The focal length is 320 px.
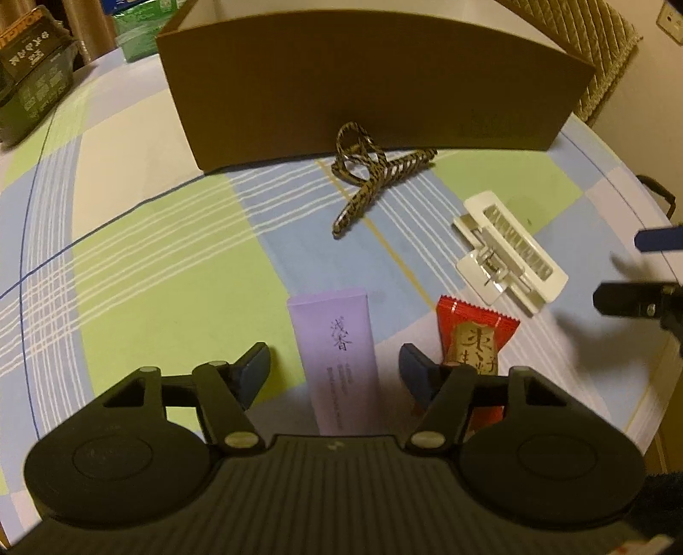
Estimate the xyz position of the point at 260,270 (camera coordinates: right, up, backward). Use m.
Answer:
(-0.048, 0.002, -0.196)

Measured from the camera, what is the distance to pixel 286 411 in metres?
0.159

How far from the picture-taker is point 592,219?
233 millimetres

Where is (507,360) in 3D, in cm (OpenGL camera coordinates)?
(10.7, -5.5, -17.5)

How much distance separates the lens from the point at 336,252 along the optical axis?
0.204 meters

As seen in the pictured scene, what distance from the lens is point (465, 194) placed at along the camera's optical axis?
9.13 inches

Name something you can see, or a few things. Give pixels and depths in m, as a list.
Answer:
- checked tablecloth [162, 265]: 0.194 m
- brown box [376, 86]: 0.186 m
- purple tube [337, 363]: 0.134 m

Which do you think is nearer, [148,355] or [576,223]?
[148,355]

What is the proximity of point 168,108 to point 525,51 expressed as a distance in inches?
13.13

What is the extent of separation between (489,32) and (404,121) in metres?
0.098

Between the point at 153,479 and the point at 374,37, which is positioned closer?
the point at 153,479

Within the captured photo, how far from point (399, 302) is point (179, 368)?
0.138 meters

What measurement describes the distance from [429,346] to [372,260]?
0.213 ft

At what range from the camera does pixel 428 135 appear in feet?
0.775

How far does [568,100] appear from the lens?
200 mm

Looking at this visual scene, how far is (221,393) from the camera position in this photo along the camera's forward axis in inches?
3.15

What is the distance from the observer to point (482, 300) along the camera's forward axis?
0.192 metres

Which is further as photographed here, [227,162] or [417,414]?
[227,162]
